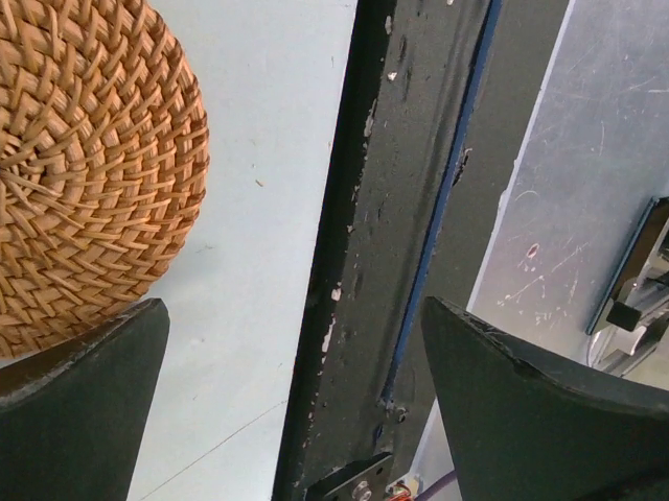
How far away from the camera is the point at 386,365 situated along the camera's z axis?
0.864 feet

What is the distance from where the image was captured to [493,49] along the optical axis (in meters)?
0.21

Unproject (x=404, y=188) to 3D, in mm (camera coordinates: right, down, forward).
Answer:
(31, -28, 208)

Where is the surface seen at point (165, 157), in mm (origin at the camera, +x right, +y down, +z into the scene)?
(-48, -27, 124)

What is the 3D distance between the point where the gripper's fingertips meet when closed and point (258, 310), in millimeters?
38

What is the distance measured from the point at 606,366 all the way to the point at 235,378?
0.63 meters

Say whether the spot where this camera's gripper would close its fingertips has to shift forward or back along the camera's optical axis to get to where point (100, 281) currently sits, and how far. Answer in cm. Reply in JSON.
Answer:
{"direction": "back", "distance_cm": 2.3}

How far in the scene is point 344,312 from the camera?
0.22 m

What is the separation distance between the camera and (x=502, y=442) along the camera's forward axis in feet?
0.31

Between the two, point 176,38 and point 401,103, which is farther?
point 401,103

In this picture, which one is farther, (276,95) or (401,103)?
(401,103)

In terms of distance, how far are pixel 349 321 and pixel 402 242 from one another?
47 mm

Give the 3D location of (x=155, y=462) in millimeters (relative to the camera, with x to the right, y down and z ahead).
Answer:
(-74, 87, 178)

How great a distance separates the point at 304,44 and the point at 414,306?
0.504ft

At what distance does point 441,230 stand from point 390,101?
3.22 inches

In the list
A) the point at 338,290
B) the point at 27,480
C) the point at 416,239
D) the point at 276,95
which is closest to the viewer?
the point at 27,480

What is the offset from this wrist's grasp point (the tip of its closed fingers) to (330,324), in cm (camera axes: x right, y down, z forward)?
(1.2, 1.6, 6.6)

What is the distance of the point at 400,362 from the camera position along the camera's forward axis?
26.8 centimetres

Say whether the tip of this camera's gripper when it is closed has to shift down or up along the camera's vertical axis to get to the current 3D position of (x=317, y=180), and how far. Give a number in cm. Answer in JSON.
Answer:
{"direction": "up", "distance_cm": 4.7}

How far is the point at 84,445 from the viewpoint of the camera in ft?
0.29

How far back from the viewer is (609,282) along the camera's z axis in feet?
1.65

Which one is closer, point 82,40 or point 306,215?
point 82,40

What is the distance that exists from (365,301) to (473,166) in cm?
8.7

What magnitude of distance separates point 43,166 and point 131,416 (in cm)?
6.8

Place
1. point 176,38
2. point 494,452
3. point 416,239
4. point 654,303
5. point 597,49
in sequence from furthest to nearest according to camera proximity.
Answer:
point 654,303 → point 597,49 → point 416,239 → point 176,38 → point 494,452

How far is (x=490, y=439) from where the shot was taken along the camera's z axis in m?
0.10

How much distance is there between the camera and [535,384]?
0.268 ft
